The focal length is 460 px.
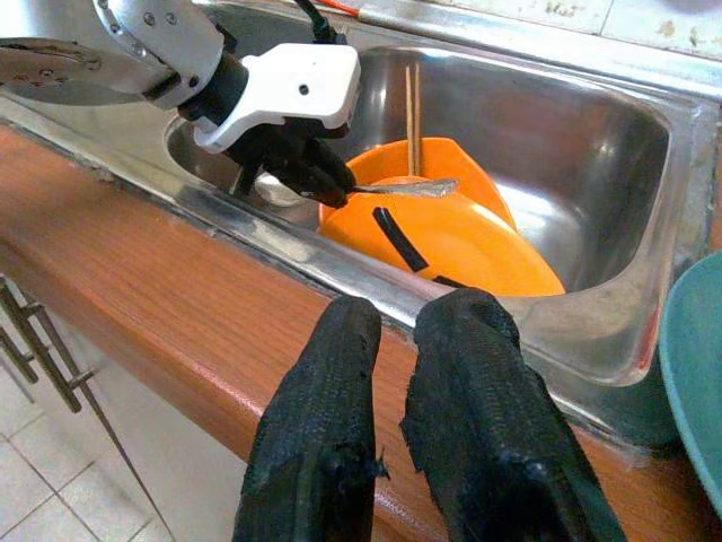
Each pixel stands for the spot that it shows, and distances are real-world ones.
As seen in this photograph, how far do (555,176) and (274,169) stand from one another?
0.34 metres

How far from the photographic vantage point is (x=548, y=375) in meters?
0.17

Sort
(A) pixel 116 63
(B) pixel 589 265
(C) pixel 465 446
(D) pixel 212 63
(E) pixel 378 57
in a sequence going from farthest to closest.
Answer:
(E) pixel 378 57 > (B) pixel 589 265 > (D) pixel 212 63 > (A) pixel 116 63 > (C) pixel 465 446

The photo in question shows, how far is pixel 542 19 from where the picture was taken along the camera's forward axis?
1.755ft

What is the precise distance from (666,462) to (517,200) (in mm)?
411

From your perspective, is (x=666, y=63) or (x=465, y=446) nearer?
(x=465, y=446)

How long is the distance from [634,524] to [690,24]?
526mm

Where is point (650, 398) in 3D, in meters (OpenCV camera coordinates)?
(0.107, 0.049, 0.166)

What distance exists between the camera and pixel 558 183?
50.7cm

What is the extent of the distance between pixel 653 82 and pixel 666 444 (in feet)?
1.45

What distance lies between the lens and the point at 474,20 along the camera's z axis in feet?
1.85

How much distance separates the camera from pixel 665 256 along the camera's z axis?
0.24 m

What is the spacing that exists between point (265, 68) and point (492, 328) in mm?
237

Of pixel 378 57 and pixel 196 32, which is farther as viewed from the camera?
pixel 378 57

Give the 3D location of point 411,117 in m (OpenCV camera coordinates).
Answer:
(0.054, -0.157, 0.480)

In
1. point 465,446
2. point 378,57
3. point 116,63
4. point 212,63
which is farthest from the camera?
point 378,57

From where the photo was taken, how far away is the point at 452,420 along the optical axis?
70 mm

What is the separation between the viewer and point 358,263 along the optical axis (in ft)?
0.73

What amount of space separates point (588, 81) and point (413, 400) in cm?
48.4

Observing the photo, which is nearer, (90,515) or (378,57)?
(378,57)

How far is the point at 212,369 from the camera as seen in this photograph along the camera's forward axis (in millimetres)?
178

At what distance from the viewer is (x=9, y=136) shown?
1.075 feet

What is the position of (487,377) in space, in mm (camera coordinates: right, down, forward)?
(19, 16, 67)
